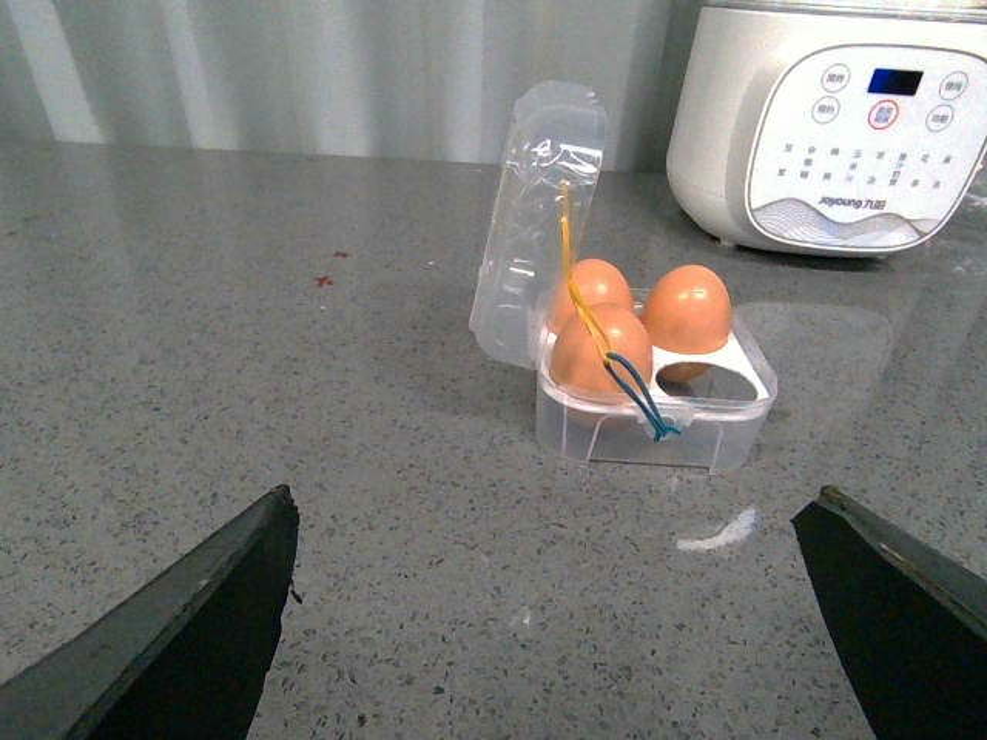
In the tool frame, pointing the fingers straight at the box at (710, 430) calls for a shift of 0.078 m to the right and 0.072 m down.
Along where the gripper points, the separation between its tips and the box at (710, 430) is 0.126 m.
